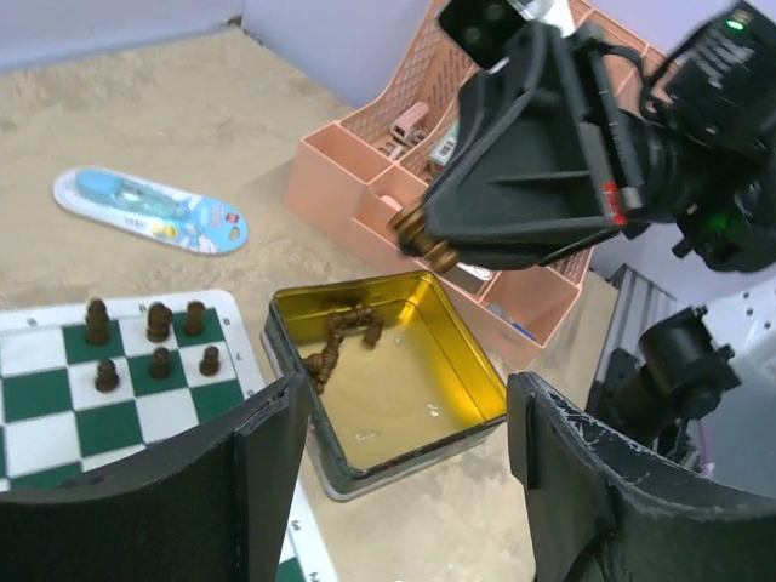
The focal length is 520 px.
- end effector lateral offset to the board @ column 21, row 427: 0.267 metres left
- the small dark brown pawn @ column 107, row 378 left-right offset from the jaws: 0.229 metres left
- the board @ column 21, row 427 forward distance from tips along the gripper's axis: 0.082 metres
